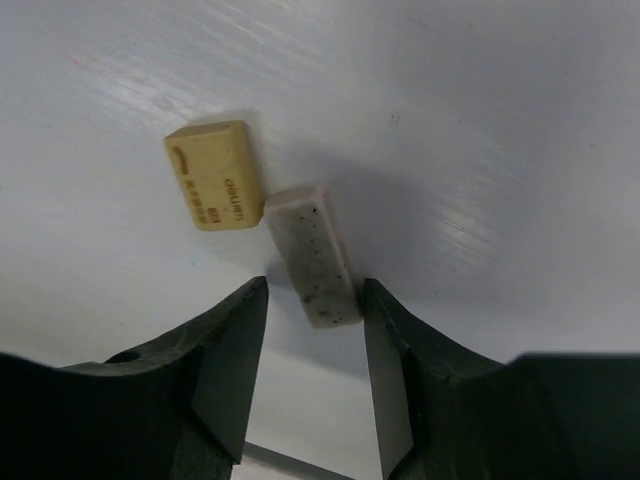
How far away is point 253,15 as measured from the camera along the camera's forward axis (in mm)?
105

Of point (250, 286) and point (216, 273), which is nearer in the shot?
point (250, 286)

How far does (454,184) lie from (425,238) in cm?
2.2

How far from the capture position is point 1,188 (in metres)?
0.15

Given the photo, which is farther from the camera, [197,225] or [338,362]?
[338,362]

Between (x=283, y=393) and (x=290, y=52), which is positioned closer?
(x=290, y=52)

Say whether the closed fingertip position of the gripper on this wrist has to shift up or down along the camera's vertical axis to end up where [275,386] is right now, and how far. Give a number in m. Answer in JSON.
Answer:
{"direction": "down", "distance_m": 0.053}

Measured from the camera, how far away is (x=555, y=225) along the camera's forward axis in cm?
12.6

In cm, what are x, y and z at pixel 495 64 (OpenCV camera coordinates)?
(4.5, -4.6, 10.4)

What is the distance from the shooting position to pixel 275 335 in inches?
6.67

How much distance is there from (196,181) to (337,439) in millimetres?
157

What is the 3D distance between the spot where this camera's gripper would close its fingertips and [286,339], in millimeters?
35

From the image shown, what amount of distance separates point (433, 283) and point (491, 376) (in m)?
0.11

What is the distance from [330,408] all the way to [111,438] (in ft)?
0.51

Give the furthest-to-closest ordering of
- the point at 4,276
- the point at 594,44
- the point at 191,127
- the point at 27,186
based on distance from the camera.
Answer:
the point at 4,276 → the point at 27,186 → the point at 191,127 → the point at 594,44

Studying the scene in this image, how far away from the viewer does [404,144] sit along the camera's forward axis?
0.389 feet

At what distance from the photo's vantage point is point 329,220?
0.13 metres

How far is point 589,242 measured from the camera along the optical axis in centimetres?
12.8

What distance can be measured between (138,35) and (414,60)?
7.9 centimetres

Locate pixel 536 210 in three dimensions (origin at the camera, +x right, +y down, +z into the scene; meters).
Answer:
(0.066, -0.009, 0.124)

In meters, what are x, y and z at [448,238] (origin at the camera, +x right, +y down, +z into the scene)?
(0.041, 0.000, 0.134)

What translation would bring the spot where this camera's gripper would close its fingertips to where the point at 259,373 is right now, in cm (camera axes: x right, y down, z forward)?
(-2.7, 4.5, 3.6)

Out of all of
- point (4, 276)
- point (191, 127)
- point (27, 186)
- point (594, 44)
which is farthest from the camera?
point (4, 276)

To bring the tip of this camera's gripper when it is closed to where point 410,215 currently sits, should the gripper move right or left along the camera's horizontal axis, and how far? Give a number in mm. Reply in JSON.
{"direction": "right", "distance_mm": 33}

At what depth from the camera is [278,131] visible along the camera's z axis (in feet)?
0.40

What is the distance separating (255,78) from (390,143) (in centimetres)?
4.4

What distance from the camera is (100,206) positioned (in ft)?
0.47
